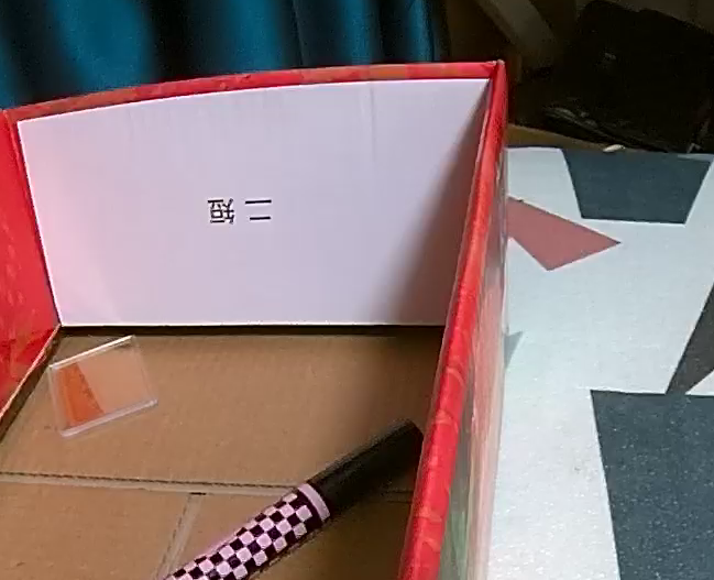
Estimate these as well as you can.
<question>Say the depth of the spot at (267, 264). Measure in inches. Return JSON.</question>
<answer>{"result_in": 14.1}</answer>
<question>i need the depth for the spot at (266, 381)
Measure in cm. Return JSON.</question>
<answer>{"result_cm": 34.9}</answer>
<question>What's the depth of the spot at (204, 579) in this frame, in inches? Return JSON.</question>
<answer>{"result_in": 10.0}</answer>
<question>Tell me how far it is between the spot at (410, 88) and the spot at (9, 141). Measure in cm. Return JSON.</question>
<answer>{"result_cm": 18.2}</answer>
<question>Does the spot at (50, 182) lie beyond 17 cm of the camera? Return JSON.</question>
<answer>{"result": true}</answer>
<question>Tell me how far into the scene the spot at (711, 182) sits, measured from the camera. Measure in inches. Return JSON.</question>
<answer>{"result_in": 19.5}</answer>
